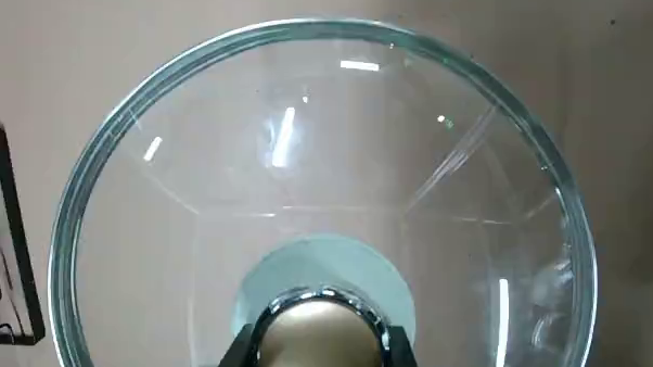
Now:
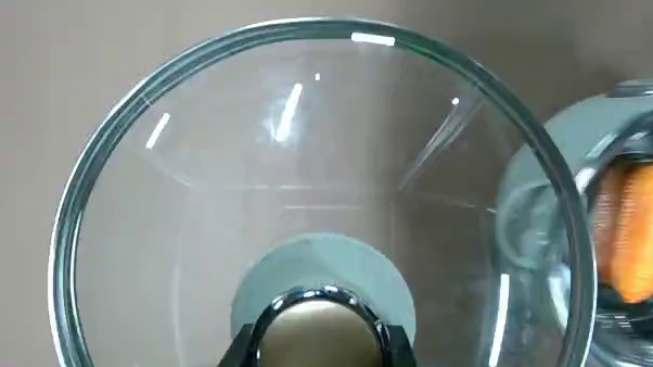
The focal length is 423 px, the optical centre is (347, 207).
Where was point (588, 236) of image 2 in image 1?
moved
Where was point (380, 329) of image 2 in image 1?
moved
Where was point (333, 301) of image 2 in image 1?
moved
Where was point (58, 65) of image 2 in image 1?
[165, 43]
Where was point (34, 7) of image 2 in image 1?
out of view
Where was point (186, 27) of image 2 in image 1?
out of view
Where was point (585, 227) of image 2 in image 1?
moved
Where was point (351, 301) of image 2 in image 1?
moved
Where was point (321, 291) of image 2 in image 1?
moved
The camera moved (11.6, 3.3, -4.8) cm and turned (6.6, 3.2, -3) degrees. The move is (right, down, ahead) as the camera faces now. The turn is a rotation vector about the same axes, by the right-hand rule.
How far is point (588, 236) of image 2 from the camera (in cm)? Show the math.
In image 1: it moved, so can't triangulate
Depth by eye ≈ 18.0 cm
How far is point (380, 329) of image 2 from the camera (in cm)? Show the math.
In image 1: it moved, so can't triangulate
Depth by eye ≈ 13.2 cm
